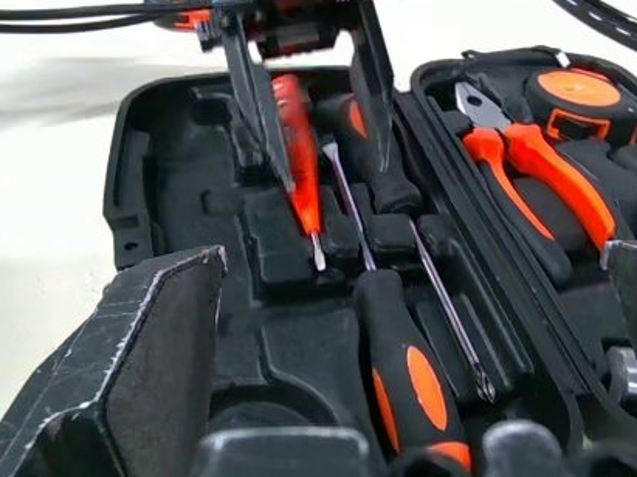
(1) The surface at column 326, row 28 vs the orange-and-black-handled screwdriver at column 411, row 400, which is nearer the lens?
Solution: orange-and-black-handled screwdriver at column 411, row 400
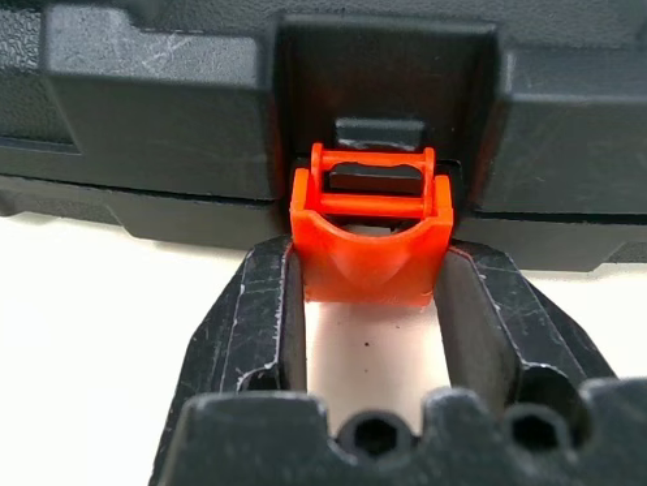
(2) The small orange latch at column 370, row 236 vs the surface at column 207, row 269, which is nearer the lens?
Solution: small orange latch at column 370, row 236
